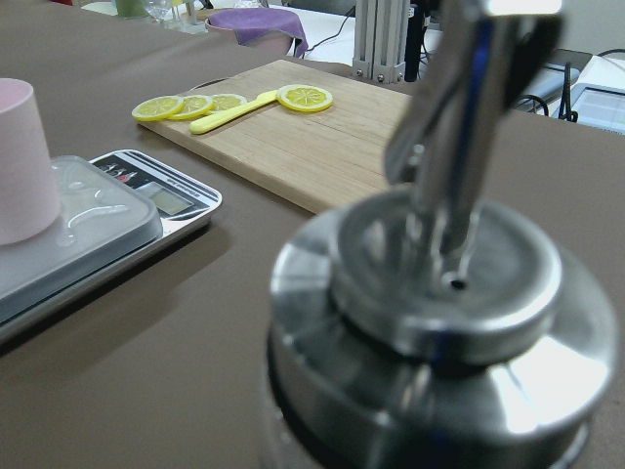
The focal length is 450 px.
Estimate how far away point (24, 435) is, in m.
0.222
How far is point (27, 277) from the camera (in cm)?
25.9
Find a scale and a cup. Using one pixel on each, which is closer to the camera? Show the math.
Scale: at (129, 205), depth ≈ 31.7 cm
Cup: at (29, 192), depth ≈ 26.9 cm
Depths: 26.9 < 31.7
Closer: cup
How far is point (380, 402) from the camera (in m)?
0.113
